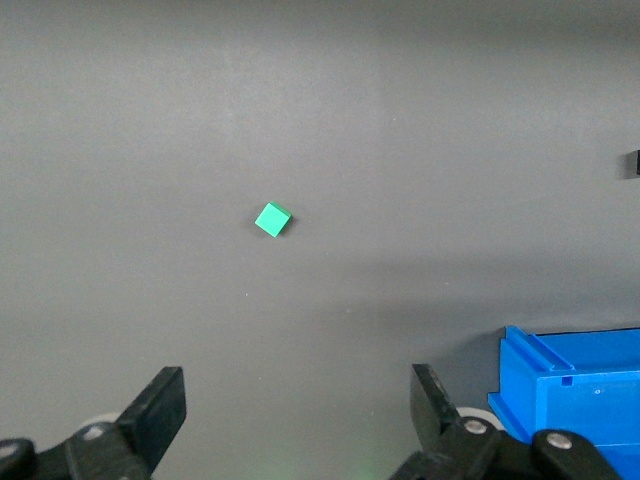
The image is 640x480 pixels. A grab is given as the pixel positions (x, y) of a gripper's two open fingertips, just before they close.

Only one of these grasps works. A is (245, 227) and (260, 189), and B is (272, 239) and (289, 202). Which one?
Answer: B

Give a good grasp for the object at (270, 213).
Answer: [[258, 206], [290, 229]]

